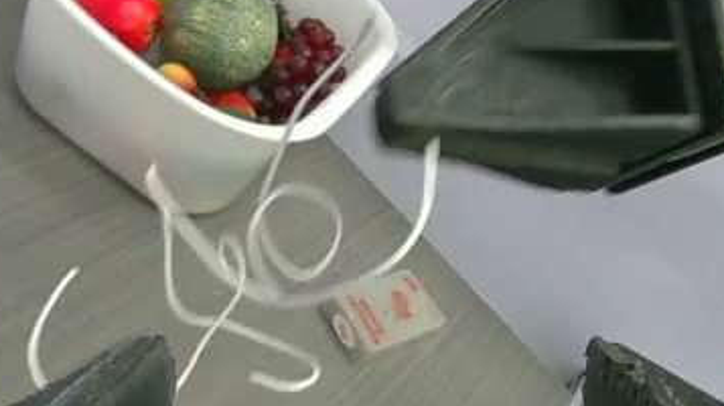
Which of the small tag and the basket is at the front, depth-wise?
the basket
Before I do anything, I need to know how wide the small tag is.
about 2.7 inches
